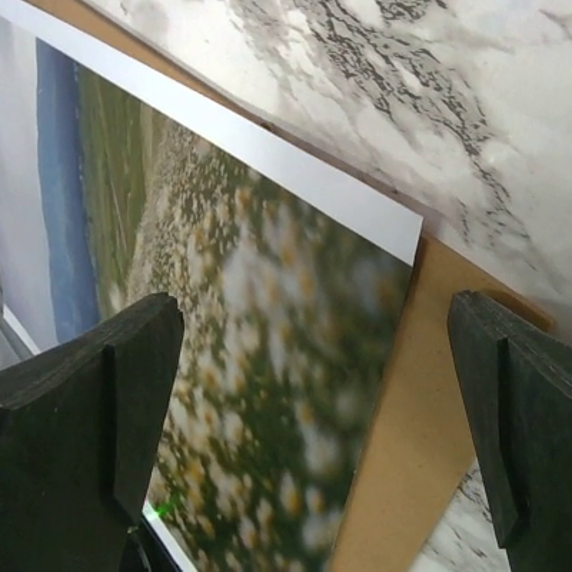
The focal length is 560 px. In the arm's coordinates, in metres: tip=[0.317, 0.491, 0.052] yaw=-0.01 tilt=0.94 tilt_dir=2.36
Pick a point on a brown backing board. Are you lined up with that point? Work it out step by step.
Brown backing board: at (418, 454)
Going straight down, the gripper lands at: (387, 277)
Error right in the picture: about 0.012 m
Error up in the picture: about -0.058 m
Picture right, in the arm's axes = (cos(yaw), sin(yaw)) = (cos(-0.01), sin(-0.01)) = (1.000, -0.010)
Picture up, in the arm's axes = (-sin(yaw), cos(yaw)) = (0.010, 1.000)
Move = error right * picture right + error up * picture up = 0.012 * (1.000, -0.010) + (-0.058) * (0.010, 1.000) = (0.011, -0.058) m
Target = tip + move = (0.317, 0.491) + (0.011, -0.058) = (0.328, 0.433) m
Length of the move = sqrt(0.011^2 + (-0.058)^2) = 0.059 m
Lined up (within 0.02 m)? 0.059 >= 0.02, so no
